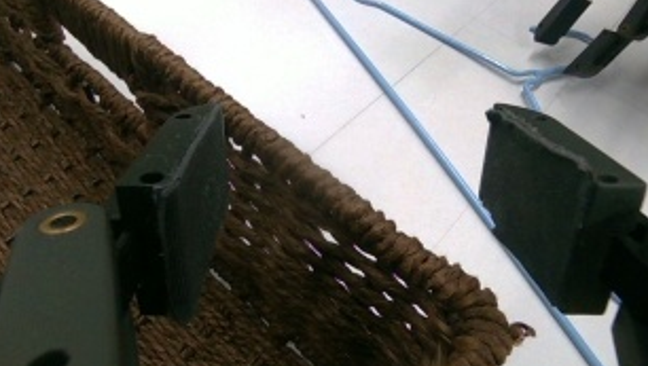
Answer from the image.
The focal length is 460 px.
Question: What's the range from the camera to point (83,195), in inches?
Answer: 9.7 in

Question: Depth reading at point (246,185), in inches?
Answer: 6.2 in

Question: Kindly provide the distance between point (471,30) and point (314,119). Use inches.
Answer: 6.6 in

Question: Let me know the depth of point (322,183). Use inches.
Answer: 4.9 in

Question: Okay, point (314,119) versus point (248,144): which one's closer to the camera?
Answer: Point (248,144)

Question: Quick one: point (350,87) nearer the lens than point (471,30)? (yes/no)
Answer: Yes

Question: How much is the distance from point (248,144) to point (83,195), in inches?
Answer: 5.9 in

